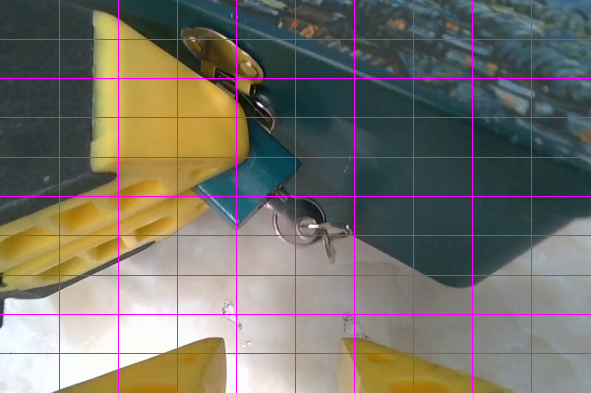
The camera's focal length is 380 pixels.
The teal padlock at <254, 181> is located 4.3cm from the end effector's fingertips.
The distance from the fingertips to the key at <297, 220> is 3.4cm.
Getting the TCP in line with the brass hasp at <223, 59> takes 1.4cm to the left and 6.6cm up.
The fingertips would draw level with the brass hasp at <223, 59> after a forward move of 2.7cm.
